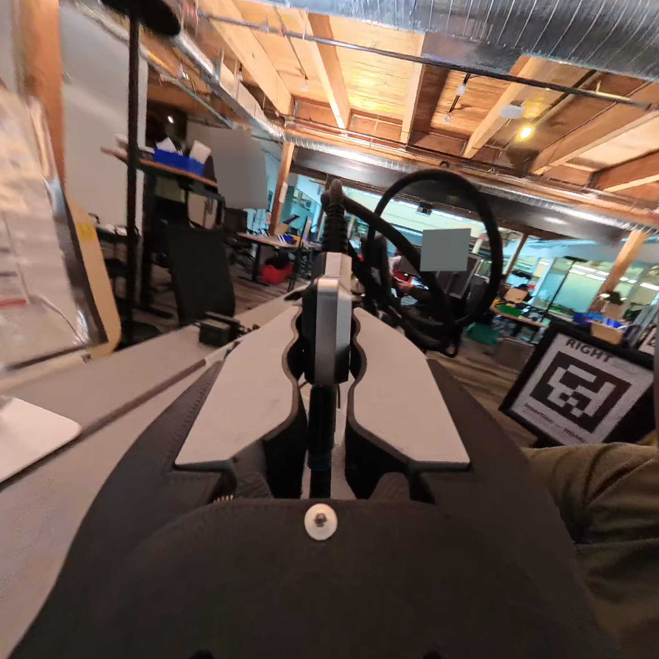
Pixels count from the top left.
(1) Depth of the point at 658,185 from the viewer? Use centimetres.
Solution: 463.4 centimetres
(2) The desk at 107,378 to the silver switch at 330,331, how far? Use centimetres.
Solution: 63.6 centimetres
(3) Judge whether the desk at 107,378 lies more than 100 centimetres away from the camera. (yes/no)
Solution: no
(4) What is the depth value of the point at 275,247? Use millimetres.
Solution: 4681 millimetres
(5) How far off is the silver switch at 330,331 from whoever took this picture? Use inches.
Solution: 4.0 inches
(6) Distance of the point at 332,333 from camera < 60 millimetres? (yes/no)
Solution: no
